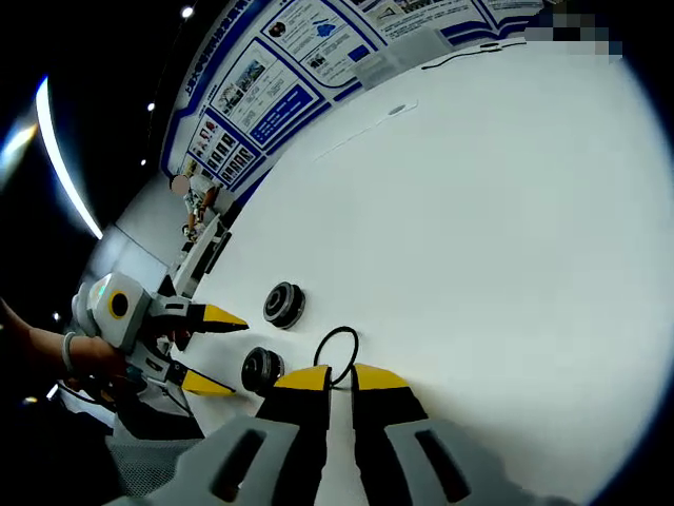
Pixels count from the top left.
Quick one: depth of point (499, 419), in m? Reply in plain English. The camera is separated from point (499, 419) by 0.060 m.
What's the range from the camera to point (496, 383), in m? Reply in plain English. Measured from the camera, point (496, 383) is 0.072 m away.
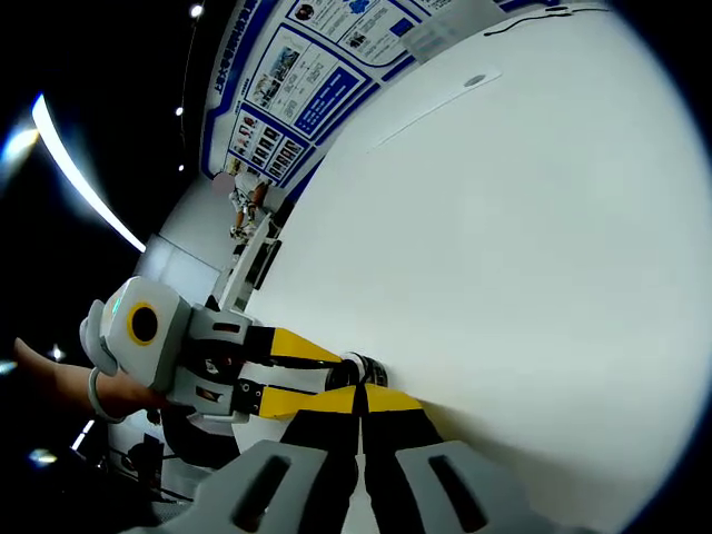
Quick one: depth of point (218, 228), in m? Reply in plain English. The camera is separated from point (218, 228) by 3.882 m.
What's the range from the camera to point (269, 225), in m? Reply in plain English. Measured from the camera, point (269, 225) is 2.132 m away.
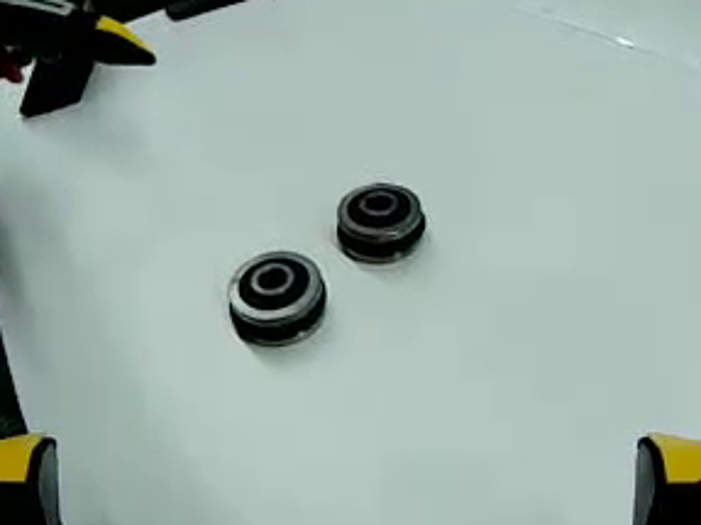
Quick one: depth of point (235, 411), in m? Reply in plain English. The camera is separated from point (235, 411) by 0.198 m.
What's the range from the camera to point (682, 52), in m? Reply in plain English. Measured from the camera, point (682, 52) is 0.422 m away.
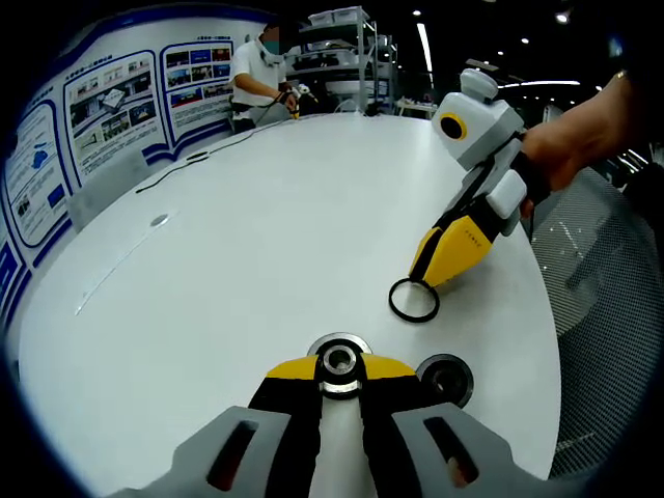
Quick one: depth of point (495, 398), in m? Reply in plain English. The camera is separated from point (495, 398) by 0.100 m.
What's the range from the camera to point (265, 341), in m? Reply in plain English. Measured from the camera, point (265, 341) is 0.151 m away.
